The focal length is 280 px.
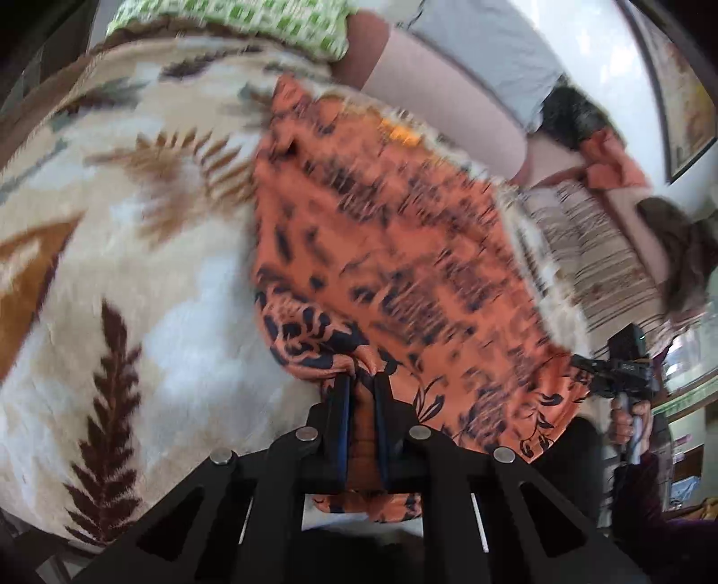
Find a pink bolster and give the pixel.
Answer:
[426, 90]

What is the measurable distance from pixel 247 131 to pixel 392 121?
14.15 inches

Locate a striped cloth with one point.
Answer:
(597, 251)

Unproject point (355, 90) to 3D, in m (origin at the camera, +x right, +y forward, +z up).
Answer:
(-0.007, 0.472, 0.484)

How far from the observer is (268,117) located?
0.853ft

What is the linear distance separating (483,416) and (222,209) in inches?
11.33

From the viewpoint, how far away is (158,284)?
5.00 inches

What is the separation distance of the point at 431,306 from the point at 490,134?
2.456 feet

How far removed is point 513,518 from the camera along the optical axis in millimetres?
40

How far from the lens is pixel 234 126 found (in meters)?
0.22

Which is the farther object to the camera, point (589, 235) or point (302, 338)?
point (589, 235)

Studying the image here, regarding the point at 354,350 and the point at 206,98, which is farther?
the point at 206,98

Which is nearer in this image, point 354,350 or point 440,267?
point 354,350

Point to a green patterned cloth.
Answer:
(234,22)

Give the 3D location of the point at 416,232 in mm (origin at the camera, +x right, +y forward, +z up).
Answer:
(65, 297, 85)

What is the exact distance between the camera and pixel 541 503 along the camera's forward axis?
1.76 inches

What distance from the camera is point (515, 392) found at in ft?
0.92

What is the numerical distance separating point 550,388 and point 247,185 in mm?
411

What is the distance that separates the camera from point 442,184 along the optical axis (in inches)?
15.34

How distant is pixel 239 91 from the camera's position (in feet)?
0.83
